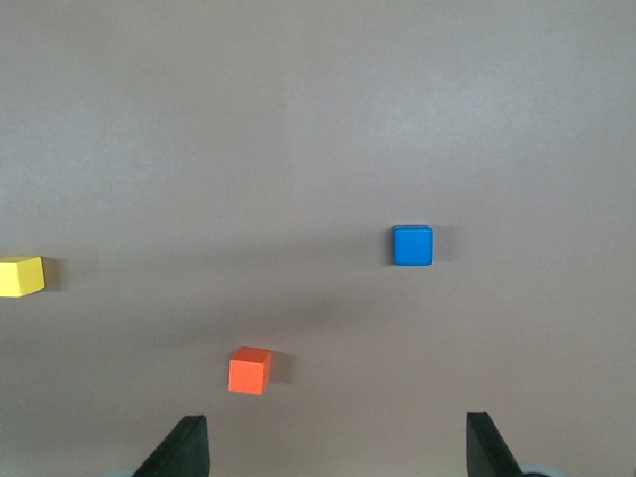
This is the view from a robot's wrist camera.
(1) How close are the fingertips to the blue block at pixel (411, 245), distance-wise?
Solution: 435 mm
